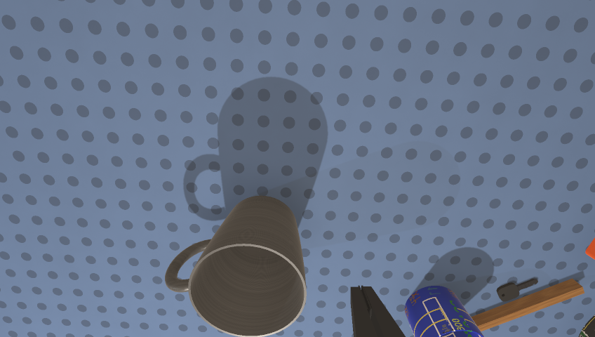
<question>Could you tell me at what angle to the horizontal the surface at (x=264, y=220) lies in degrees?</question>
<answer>85</answer>
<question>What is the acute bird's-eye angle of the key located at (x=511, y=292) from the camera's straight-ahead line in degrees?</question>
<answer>59</answer>
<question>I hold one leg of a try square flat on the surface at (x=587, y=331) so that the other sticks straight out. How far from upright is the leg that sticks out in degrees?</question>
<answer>80</answer>
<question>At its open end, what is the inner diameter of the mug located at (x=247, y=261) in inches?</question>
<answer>3.4</answer>
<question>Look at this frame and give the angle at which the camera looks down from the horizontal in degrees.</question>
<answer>70</answer>
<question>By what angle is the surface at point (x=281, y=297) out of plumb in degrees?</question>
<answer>4</answer>
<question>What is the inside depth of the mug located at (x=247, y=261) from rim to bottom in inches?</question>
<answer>3.6</answer>
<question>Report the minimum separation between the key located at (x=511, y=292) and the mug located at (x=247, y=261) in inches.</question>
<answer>9.4</answer>
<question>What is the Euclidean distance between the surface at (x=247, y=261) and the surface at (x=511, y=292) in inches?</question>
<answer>11.9</answer>
